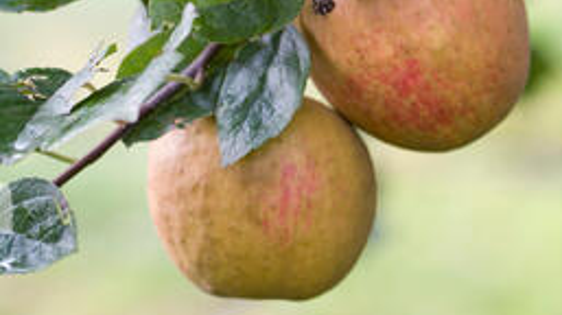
* **estimated depth of the thin branch near x=141, y=117:** 566 mm
* **depth to pixel x=7, y=257:** 526 mm
* **camera range to pixel x=497, y=51:** 607 mm
* **pixel x=7, y=257–the thin branch near x=141, y=117 distance:** 63 mm
* **lens-to-pixel x=451, y=103 distance:** 602 mm
* **pixel x=232, y=202 distance from lens:** 605 mm
